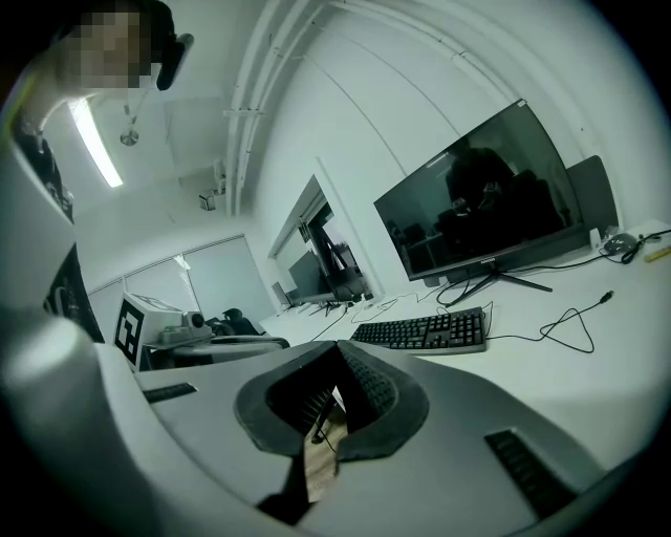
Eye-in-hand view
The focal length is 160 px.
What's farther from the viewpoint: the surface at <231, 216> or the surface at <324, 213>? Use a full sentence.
Of the pair the surface at <231, 216> and the surface at <324, 213>, the one farther out is the surface at <231, 216>.
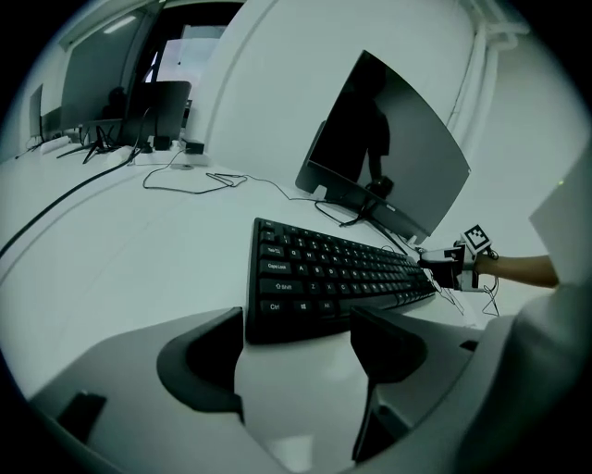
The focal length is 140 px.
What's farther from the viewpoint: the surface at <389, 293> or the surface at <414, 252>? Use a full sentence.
Of the pair the surface at <389, 293> and the surface at <414, 252>, the one farther out is the surface at <414, 252>.
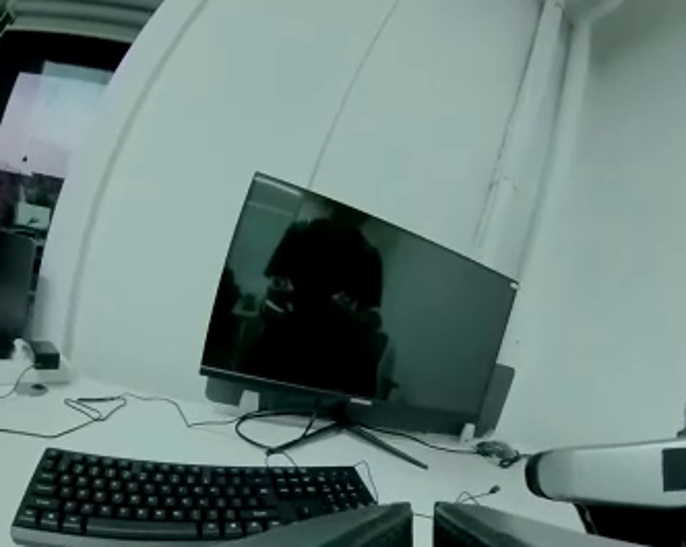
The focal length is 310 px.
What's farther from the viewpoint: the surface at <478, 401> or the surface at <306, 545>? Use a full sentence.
Of the pair the surface at <478, 401> and the surface at <306, 545>, the one farther out is the surface at <478, 401>.
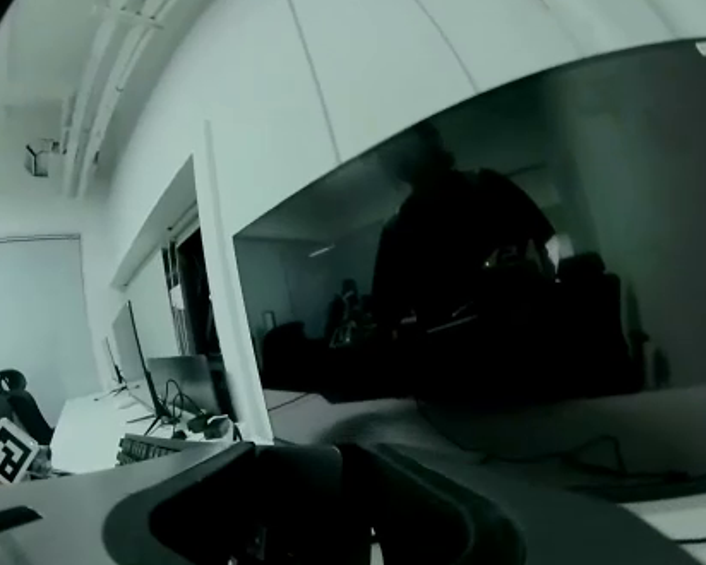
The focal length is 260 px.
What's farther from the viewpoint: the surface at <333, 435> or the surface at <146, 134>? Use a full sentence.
Of the pair the surface at <333, 435> and the surface at <146, 134>, the one farther out is the surface at <146, 134>.
